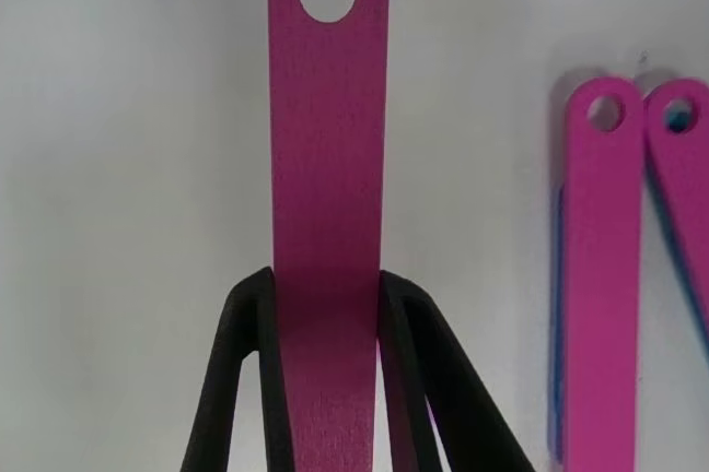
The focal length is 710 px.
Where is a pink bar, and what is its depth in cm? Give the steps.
Location: (603, 186)
Opposite edges: (562, 308), (638, 310)
Size in the image = sqrt((638 - 562)**2 + (310 - 308)**2) = 76 px
Real size ~ 2.1 cm
Distance from the camera = focal length * real size / size in the image = 710 * 2.1 / 76 = 19.6 cm
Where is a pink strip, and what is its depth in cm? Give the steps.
Location: (315, 320)
Opposite edges: (277, 280), (378, 280)
Size in the image = 378 - 277 = 101 px
Real size ~ 1.8 cm
Distance from the camera = focal length * real size / size in the image = 710 * 1.8 / 101 = 12.7 cm
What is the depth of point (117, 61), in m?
0.184
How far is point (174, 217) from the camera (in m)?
0.193
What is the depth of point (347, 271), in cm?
12.4
